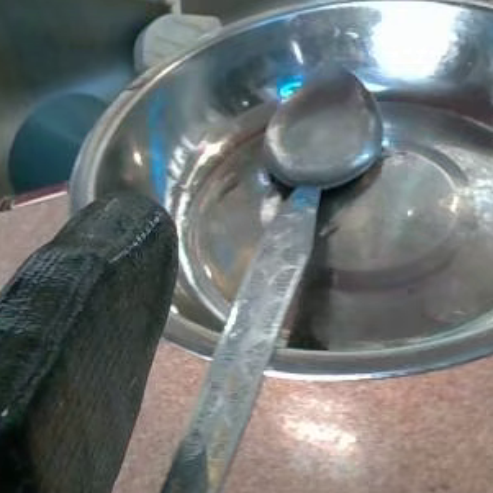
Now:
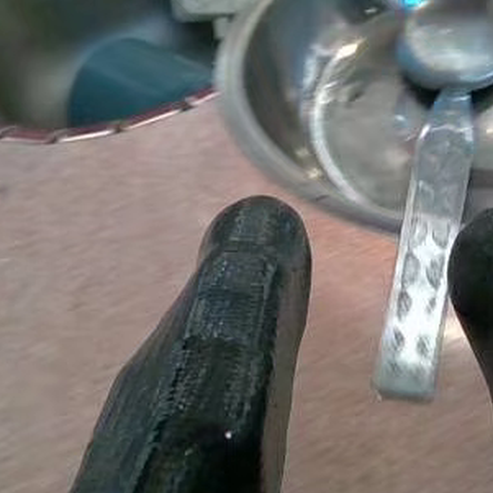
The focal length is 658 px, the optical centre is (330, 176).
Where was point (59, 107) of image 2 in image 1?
[4, 158]
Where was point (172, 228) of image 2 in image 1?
hidden
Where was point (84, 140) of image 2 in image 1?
out of view
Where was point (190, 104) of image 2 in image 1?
hidden
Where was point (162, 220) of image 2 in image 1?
hidden
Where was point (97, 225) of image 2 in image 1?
out of view
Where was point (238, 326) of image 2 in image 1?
on the gripper
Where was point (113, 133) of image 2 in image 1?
out of view
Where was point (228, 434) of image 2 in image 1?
on the gripper
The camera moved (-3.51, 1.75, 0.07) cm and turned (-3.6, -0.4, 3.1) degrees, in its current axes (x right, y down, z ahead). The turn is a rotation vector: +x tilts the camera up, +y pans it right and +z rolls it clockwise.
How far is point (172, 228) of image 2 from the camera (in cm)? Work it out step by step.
In image 1: hidden, so can't triangulate
Estimated depth ≈ 17.7 cm
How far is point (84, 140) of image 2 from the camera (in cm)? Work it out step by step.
In image 1: out of view, so can't triangulate
Estimated depth ≈ 21.1 cm
